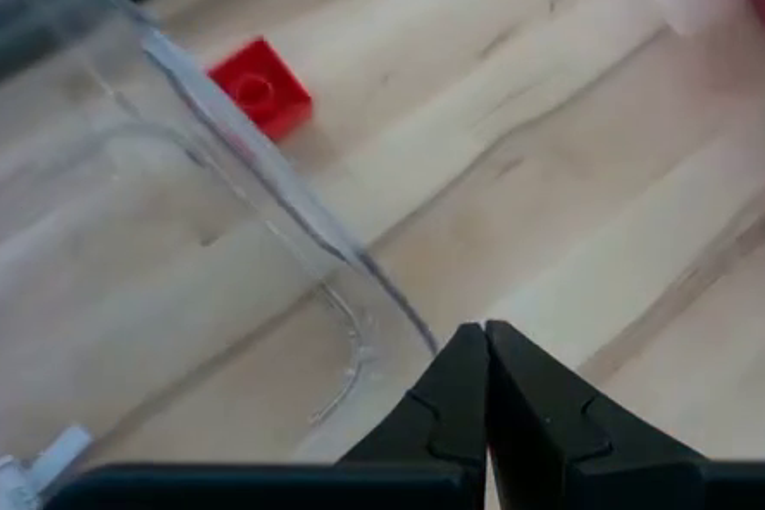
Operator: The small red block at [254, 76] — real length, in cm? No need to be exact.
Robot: 3
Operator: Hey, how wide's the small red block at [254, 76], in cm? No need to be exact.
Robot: 2
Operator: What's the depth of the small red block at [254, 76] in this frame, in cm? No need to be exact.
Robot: 21
